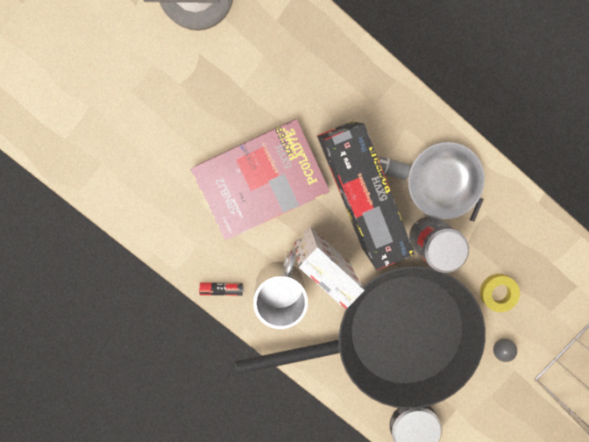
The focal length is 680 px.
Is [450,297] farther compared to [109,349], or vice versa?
[109,349]

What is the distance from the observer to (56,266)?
1.896m

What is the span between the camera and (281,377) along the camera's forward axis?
1976 millimetres

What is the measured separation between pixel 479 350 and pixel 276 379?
0.977 meters

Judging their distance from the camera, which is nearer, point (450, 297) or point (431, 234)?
point (431, 234)

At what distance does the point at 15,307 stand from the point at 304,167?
4.023ft

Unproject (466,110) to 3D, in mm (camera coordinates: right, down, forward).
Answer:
(477, -307, 1868)

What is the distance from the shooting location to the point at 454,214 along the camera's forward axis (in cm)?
107.9

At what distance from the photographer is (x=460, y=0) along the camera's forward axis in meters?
1.818

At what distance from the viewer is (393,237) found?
3.125 ft

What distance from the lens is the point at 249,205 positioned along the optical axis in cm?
105.2

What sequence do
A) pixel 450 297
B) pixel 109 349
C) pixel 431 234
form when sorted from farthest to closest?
pixel 109 349
pixel 450 297
pixel 431 234

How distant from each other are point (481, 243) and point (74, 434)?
1418 mm

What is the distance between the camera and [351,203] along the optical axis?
0.942 m

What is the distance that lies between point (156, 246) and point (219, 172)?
16.7 centimetres

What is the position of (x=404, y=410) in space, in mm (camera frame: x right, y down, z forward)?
(184, 317, 1126)

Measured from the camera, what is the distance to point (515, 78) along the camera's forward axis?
1.858 meters

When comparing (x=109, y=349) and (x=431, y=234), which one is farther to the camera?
(x=109, y=349)

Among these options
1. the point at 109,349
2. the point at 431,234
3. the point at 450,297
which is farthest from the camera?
the point at 109,349

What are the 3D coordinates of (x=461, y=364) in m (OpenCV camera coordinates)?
(0.278, 0.239, 1.122)

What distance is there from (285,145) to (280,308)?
0.885 feet

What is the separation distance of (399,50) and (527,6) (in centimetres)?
36.6

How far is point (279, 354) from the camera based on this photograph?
1.070 metres
